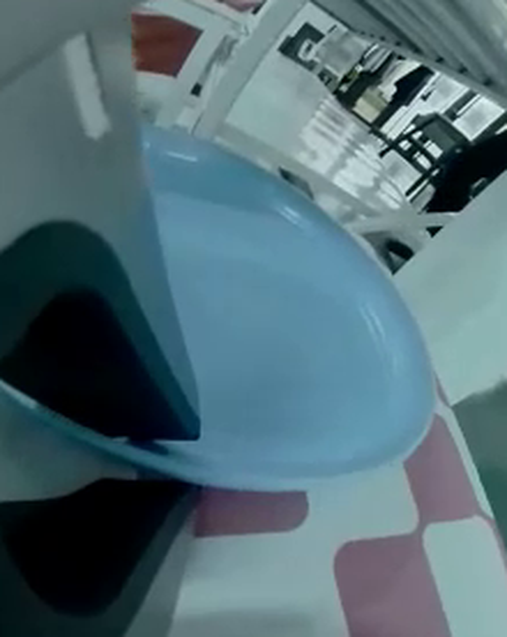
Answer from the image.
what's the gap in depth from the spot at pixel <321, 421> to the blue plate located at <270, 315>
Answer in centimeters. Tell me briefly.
About 5.1 centimeters.
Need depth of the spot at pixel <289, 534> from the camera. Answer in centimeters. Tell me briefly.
11.9 centimeters.
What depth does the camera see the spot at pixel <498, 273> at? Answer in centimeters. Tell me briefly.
Roughly 50.7 centimeters.
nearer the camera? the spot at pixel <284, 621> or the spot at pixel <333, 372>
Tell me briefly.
The spot at pixel <284, 621>.
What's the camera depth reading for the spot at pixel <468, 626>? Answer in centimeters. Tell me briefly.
Approximately 10.5 centimeters.
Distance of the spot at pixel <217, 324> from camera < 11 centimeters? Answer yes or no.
no
